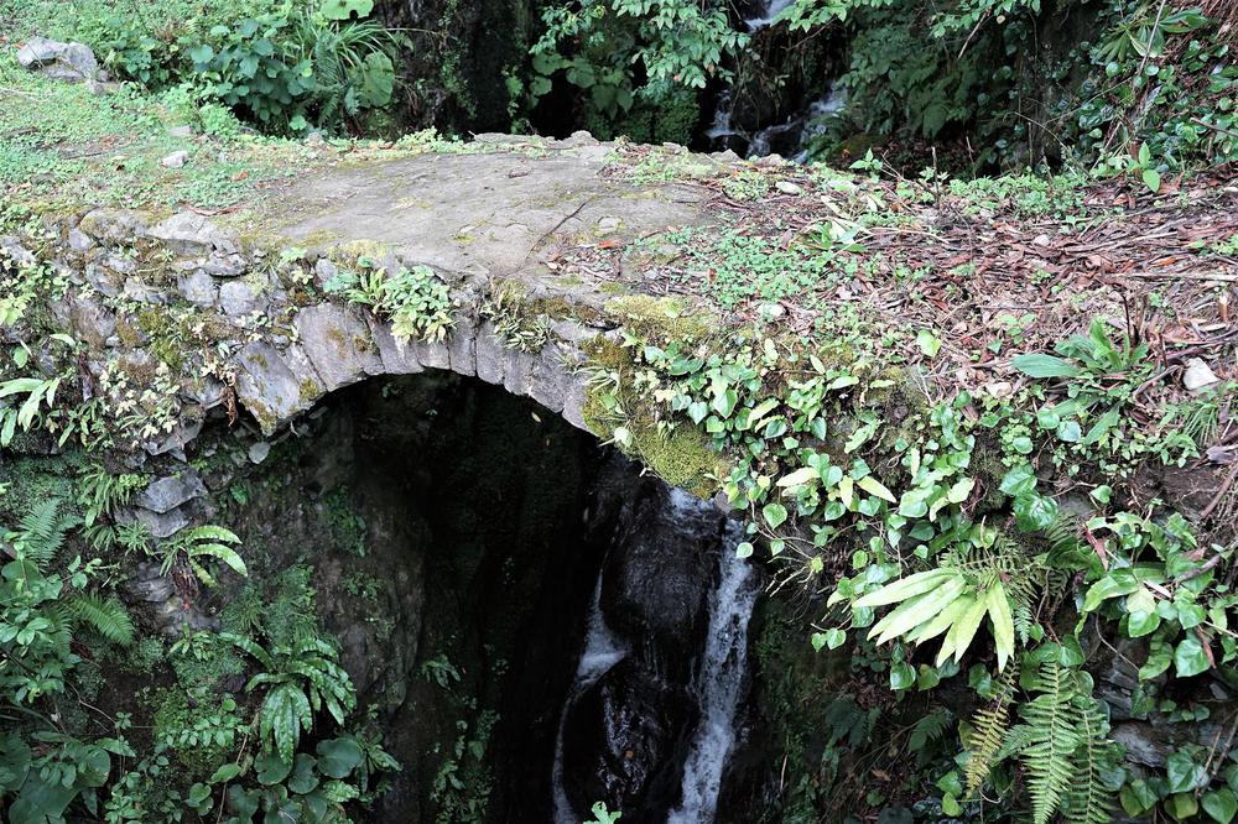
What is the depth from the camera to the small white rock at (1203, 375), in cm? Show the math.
Edges: (1188, 360), (1211, 388)
True span across the line of sight ~ 13.5 cm
Apparent span = sqrt((1211 - 1188)**2 + (388 - 360)**2) = 36 px
Focal length ~ 860 px
Depth = focal length * true span / apparent span = 860 * 13.5 / 36 = 322.5 cm
